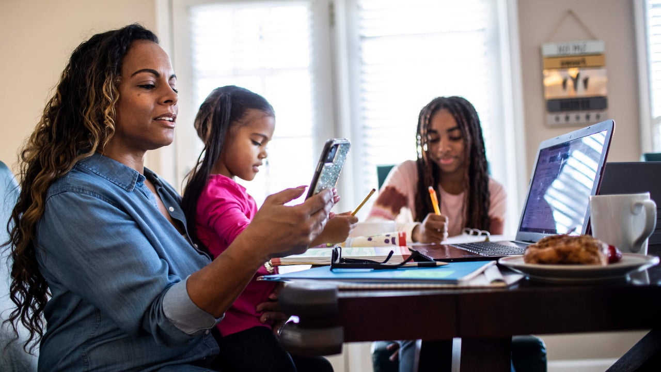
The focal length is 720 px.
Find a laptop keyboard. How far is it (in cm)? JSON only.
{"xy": [492, 248], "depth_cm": 121.0}
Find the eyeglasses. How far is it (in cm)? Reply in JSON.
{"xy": [368, 263], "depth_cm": 97.2}
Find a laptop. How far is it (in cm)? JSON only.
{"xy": [548, 195], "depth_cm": 134.6}
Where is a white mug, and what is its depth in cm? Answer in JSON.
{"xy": [623, 220], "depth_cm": 93.3}
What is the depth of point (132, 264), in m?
0.944
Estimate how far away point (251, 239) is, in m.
0.917
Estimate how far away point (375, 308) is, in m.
0.751
